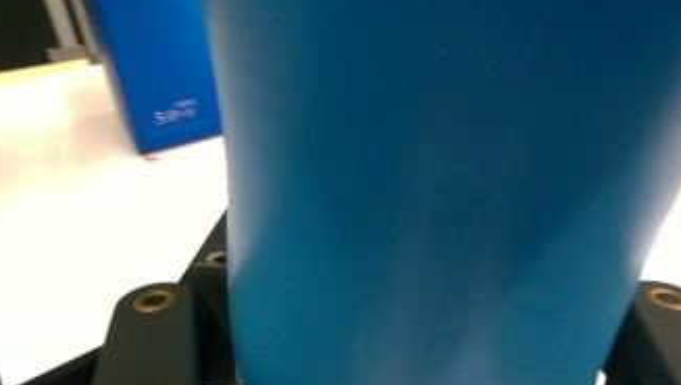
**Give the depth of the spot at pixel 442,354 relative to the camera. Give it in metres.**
0.057 m

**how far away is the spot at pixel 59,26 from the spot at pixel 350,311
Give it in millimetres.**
1782 mm

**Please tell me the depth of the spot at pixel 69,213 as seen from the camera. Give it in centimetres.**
31.8 cm

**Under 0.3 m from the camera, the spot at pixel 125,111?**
no

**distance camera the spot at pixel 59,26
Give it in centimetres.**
147.5 cm

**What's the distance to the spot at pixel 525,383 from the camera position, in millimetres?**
62 mm

